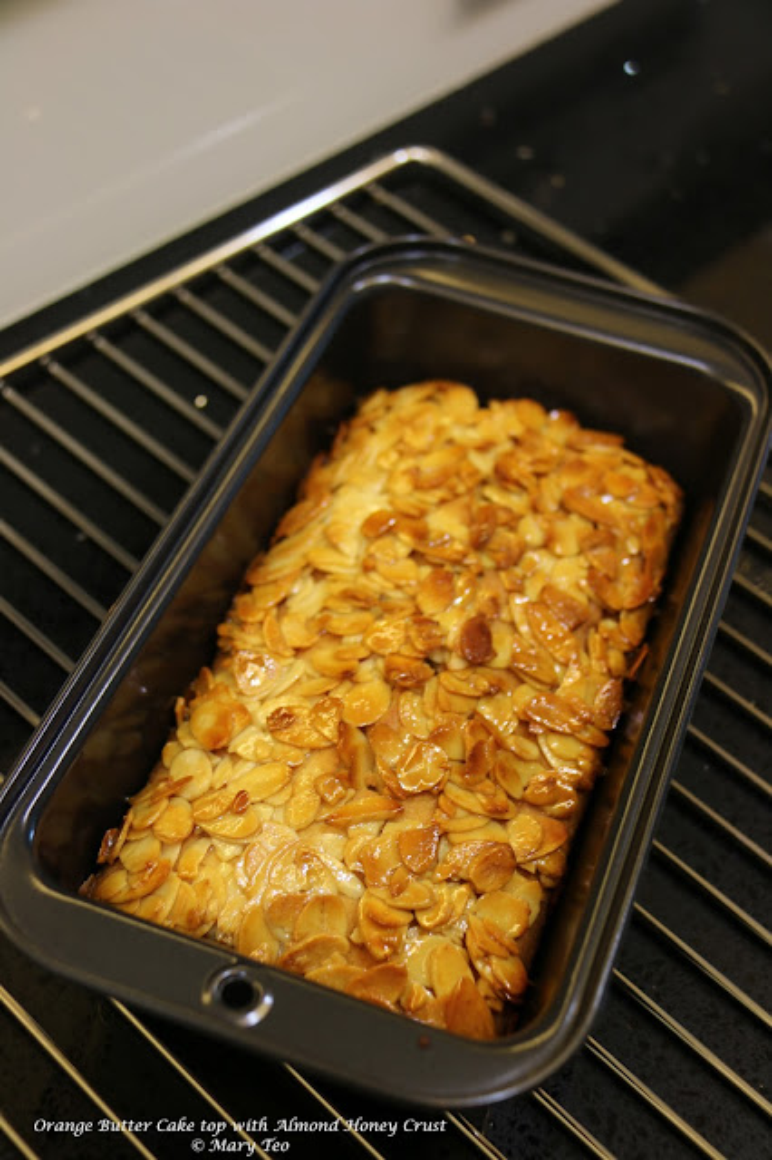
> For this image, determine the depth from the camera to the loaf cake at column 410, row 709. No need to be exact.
427 mm
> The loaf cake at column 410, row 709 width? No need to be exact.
110 mm
